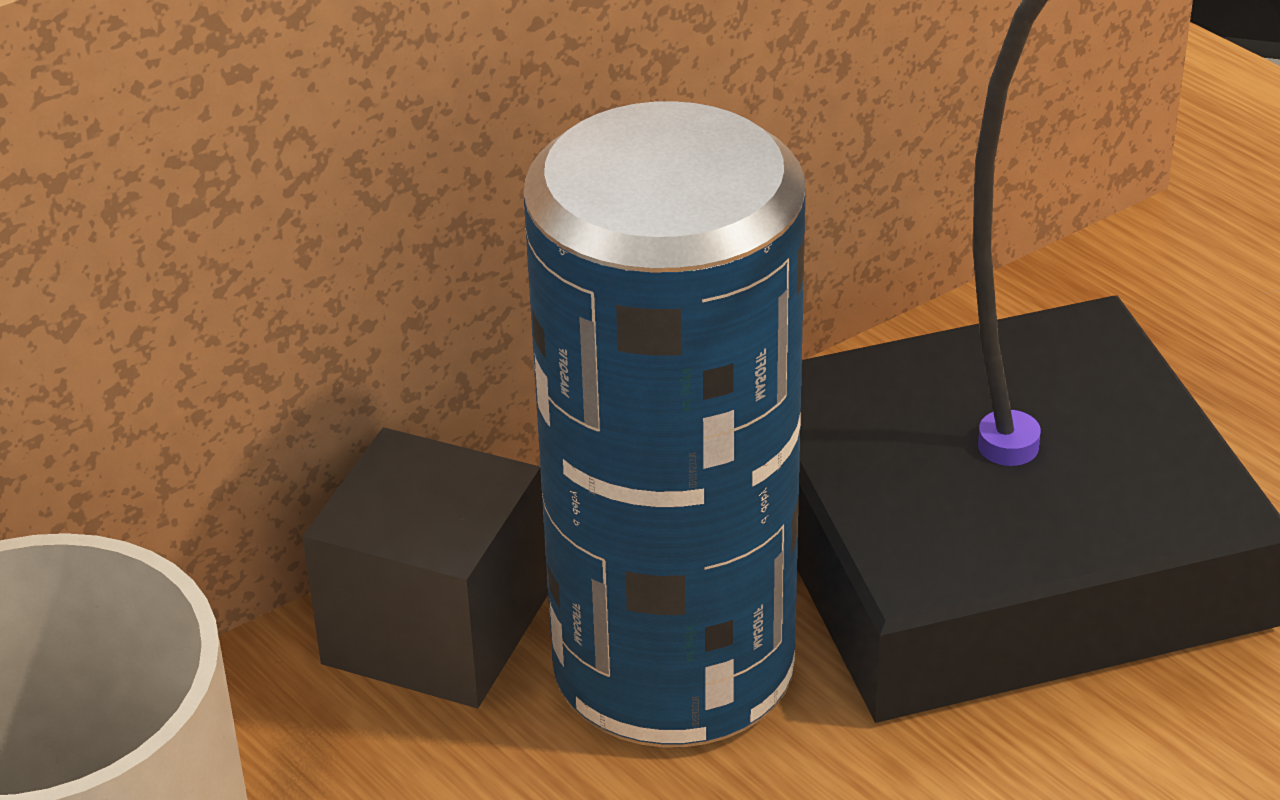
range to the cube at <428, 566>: 0.538 m
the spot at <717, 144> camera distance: 0.486 m
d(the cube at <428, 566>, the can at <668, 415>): 0.079 m
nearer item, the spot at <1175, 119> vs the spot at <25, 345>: the spot at <25, 345>
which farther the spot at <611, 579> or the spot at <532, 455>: the spot at <532, 455>
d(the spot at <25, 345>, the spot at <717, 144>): 0.142 m
